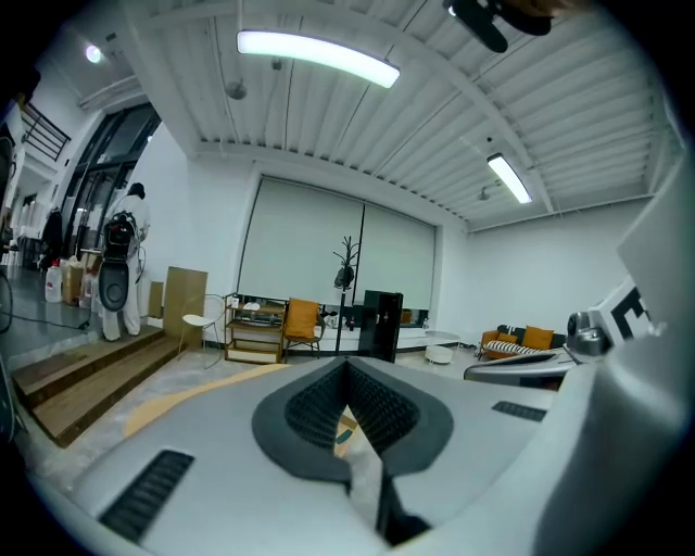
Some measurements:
Give the depth of the orange chair near [301, 323] relative to the camera. Use meters.
Answer:
1.97
checking depth order, the surface at [387, 222] or the coat stand near [348, 266] nearer the camera?
Answer:
coat stand near [348, 266]
Looking at this photo, what's the depth of the surface at [351, 228] (meters)?
Answer:
2.67
What distance separates the black cabinet near [382, 325] from the camera (meters)?
Answer:
2.33
Nearer to camera: the surface at [292, 311], or the surface at [425, 354]?
Answer:
surface at [292, 311]
Give me the range from the camera to the surface at [257, 300]. Use meters.
Answer:
2.24
